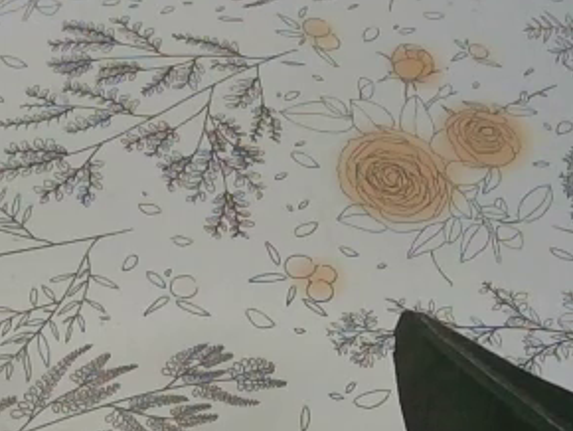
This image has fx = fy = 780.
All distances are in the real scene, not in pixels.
Input: Please compute the straight-line distance between pixel <111, 12> and pixel <271, 149>.
Output: 8.3 cm
Input: Of pixel <271, 149> and pixel <157, 277>, which is a longer way from the camera?
Output: pixel <271, 149>
Input: whats closer to the camera pixel <400, 82> or pixel <366, 222>
Output: pixel <366, 222>
Input: What's the camera depth reading for pixel <111, 12>?
Output: 28.6 cm
